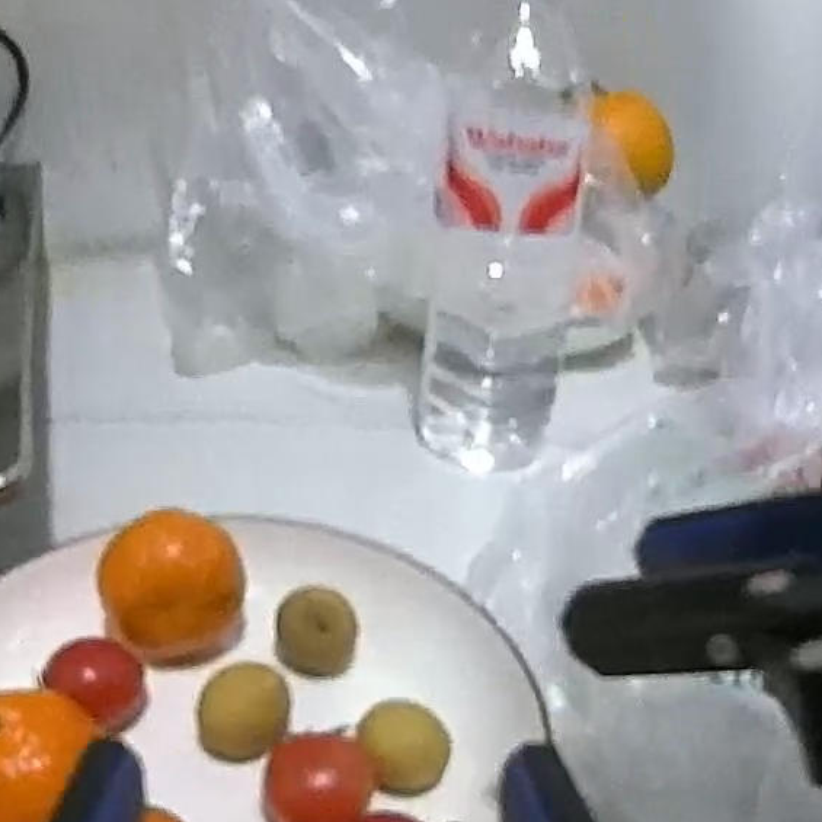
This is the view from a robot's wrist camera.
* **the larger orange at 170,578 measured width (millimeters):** 42
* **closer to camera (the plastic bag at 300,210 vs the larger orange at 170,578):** larger orange
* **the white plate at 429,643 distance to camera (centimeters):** 26.7
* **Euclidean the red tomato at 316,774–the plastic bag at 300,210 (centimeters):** 28.5
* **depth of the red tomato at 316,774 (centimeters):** 21.4
